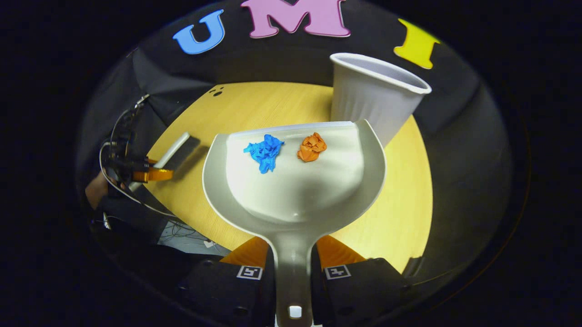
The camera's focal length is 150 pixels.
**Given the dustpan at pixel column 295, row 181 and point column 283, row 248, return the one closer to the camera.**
Point column 283, row 248.

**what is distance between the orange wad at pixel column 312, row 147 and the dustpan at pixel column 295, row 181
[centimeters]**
About 5.0 cm.

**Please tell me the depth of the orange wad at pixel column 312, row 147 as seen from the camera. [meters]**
About 0.166 m.

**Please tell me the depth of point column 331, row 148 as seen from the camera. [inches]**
About 6.5 in.

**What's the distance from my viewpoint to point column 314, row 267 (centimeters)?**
About 7.1 cm.

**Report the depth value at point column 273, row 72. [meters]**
About 0.350 m.

